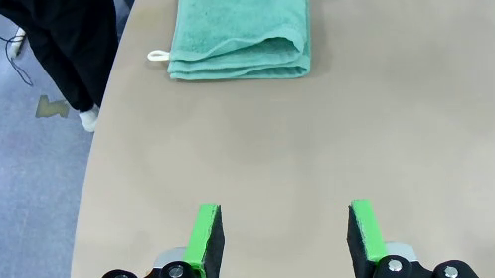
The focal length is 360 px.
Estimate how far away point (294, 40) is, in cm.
40.7
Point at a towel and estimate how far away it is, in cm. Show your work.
Location: (239, 32)
Opposite edges: (176, 24), (309, 22)
Size in the image = √((309 - 176)² + (24 - 22)²) = 133 px
Actual size ≈ 17.0 cm
Distance = focal length · actual size / size in the image = 360 · 17.0 / 133 = 46.0 cm
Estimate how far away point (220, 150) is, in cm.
39.1
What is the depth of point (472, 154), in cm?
39.0
